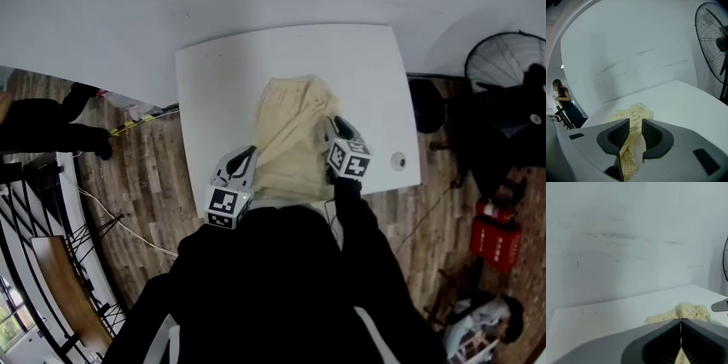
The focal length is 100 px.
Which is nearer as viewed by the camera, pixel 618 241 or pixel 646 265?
pixel 618 241

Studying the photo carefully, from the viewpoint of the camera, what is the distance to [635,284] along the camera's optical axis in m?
0.53

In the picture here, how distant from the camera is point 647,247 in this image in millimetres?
509

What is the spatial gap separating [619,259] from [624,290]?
14.6 cm

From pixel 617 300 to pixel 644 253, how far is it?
25.6 centimetres

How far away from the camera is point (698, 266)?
700 millimetres

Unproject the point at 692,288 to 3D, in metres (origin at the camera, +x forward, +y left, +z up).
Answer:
(0.602, -0.355, -0.110)

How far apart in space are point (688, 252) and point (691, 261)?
7.9 centimetres

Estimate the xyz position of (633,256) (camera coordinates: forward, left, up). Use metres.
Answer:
(0.494, 0.019, 0.077)

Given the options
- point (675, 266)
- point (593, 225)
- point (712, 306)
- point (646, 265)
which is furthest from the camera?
point (675, 266)

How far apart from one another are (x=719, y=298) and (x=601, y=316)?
0.58 metres

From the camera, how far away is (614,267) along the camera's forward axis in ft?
1.55

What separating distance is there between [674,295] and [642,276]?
0.20 m

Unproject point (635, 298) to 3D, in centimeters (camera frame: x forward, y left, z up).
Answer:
(51.9, 1.1, -12.5)

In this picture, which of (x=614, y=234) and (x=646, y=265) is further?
(x=646, y=265)

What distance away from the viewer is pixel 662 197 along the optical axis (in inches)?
18.44

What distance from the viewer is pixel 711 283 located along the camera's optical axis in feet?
2.77

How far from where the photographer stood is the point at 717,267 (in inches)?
33.05

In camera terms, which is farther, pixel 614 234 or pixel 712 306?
pixel 614 234

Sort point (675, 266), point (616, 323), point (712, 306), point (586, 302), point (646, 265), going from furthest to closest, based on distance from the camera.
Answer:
point (675, 266) → point (646, 265) → point (586, 302) → point (616, 323) → point (712, 306)

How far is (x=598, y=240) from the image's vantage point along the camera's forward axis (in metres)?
0.42

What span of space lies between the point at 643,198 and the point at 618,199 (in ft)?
0.40

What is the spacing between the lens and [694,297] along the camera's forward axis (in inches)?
19.21
